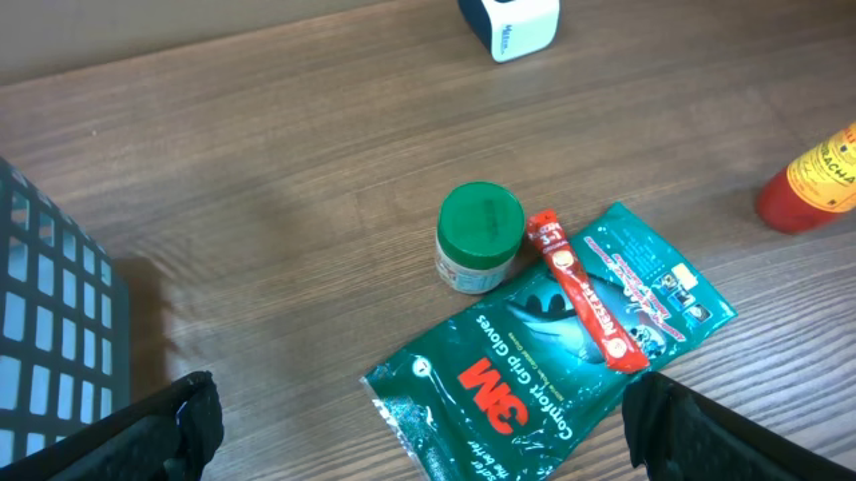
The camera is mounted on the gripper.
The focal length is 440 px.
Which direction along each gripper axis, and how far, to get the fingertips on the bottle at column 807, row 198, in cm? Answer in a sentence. The gripper should go 32.7 centimetres right, 5.8 centimetres down and 28.0 centimetres forward.
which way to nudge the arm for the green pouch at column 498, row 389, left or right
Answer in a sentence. Measured against the claw, the green pouch at column 498, row 389 lies right.
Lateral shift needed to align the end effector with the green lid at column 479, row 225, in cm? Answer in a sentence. The left/right gap between the gripper fingers and the green lid at column 479, row 225 measures 3.8 centimetres right.
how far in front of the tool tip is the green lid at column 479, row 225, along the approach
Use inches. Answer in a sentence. Projected onto the approach axis, the distance from the fingertips to the green lid at column 479, row 225 comes to 8.9 inches.
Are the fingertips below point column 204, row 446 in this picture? No.
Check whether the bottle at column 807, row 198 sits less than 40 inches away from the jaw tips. yes
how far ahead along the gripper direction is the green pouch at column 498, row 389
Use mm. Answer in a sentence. Along where the gripper points, the separation between its tips and the green pouch at column 498, row 389 is 180 millimetres.
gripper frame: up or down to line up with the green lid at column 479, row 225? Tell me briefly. The gripper should go down.
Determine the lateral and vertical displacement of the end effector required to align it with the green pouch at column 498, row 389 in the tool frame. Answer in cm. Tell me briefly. It's 5.4 centimetres right and 17.8 centimetres down.
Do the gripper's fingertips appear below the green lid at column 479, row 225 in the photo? Yes.
